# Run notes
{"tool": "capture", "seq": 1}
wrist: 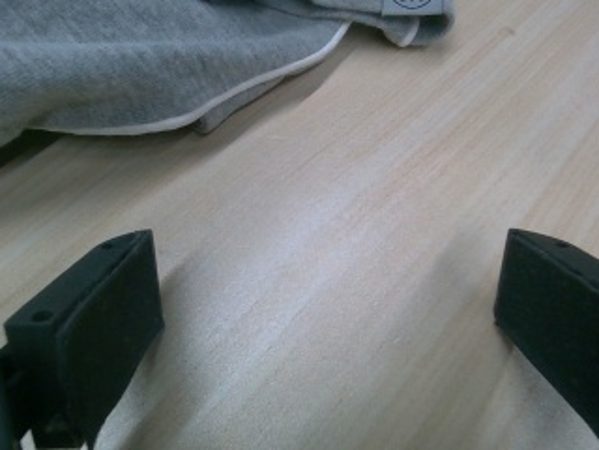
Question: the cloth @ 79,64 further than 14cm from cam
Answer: no

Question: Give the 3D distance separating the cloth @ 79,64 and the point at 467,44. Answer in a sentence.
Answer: Measured in 3D, the distance from the cloth @ 79,64 to the point at 467,44 is 13.2cm.

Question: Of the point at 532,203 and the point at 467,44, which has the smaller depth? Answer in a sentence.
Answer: Between the point at 467,44 and the point at 532,203, the nearer to the camera turns out to be the point at 532,203.

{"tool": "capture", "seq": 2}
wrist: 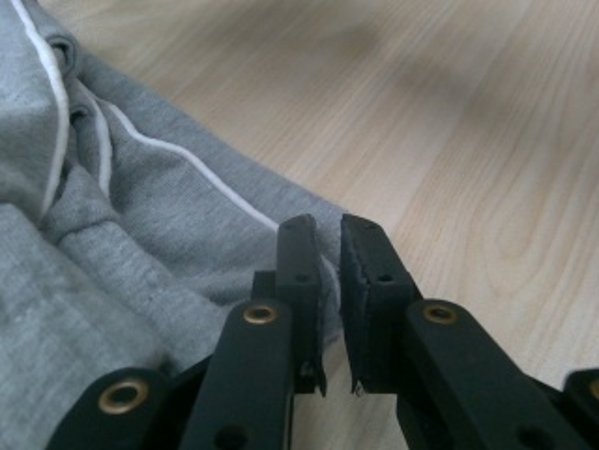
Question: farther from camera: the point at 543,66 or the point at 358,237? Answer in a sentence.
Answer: Out of the point at 543,66 and the point at 358,237, the one further from the camera is the point at 543,66.

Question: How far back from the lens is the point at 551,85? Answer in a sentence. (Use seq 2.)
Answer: Along the camera's viewing axis, the point at 551,85 is 17.7cm out.

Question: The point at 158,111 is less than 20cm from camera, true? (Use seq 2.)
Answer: yes

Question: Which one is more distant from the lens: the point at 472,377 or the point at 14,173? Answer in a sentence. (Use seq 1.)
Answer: Between the point at 472,377 and the point at 14,173, the greater distance from the camera belongs to the point at 14,173.

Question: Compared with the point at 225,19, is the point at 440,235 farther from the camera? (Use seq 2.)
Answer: no

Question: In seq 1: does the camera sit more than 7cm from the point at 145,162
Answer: yes

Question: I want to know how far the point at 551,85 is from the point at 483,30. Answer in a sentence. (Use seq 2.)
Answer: The estimated distance from the point at 483,30 to the point at 551,85 is 4.0cm.

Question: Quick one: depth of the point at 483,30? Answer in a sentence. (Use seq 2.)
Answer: The camera is separated from the point at 483,30 by 19.0cm.

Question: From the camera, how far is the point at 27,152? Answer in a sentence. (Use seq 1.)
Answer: The scene depth at the point at 27,152 is 12.3cm.

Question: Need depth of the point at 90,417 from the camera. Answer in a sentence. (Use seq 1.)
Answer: From the look of it, the point at 90,417 is 6.2cm from the camera.

